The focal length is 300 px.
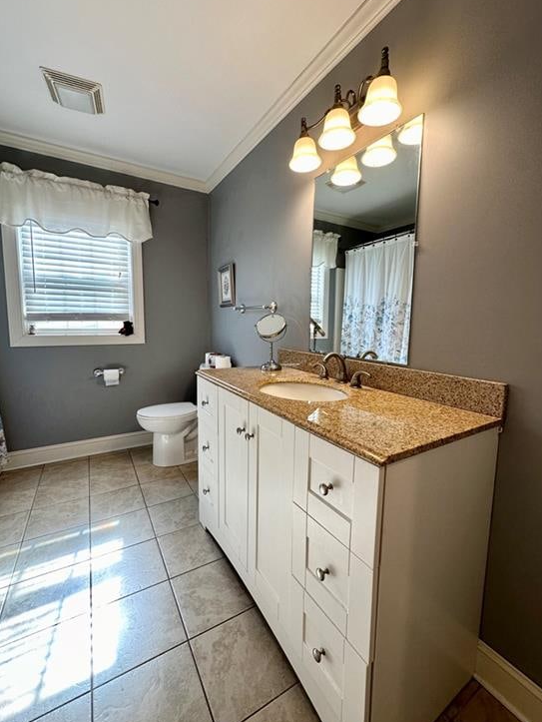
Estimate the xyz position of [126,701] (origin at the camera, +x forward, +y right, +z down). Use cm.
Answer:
(93, -44, 102)

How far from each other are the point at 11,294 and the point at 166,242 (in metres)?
1.20

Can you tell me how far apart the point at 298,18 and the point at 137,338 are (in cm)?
226

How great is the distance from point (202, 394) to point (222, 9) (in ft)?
5.40

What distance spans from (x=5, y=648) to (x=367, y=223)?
2107 millimetres

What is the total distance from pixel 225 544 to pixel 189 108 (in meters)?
2.38

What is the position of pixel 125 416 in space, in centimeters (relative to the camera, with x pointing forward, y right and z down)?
(266, -129, 49)

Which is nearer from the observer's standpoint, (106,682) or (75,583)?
(106,682)

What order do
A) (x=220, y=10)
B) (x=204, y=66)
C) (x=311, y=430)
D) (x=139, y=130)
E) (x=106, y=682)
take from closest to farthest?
1. (x=311, y=430)
2. (x=106, y=682)
3. (x=220, y=10)
4. (x=204, y=66)
5. (x=139, y=130)

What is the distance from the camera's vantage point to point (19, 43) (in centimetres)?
131

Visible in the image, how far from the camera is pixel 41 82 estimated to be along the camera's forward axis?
1.54 meters

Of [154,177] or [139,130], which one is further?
[154,177]

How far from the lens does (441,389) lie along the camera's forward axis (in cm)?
103

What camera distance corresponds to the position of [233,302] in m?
2.44

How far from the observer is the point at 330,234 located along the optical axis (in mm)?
1480

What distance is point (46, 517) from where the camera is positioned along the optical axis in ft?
5.84

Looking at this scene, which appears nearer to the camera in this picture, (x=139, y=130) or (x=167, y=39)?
(x=167, y=39)

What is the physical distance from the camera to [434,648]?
0.84m

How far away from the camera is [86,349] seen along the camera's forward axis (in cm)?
244

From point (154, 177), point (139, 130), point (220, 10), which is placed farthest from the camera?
point (154, 177)

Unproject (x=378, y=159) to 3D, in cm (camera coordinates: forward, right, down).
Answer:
(119, 43, -81)

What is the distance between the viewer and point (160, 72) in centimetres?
147

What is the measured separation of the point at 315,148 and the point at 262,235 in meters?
0.70
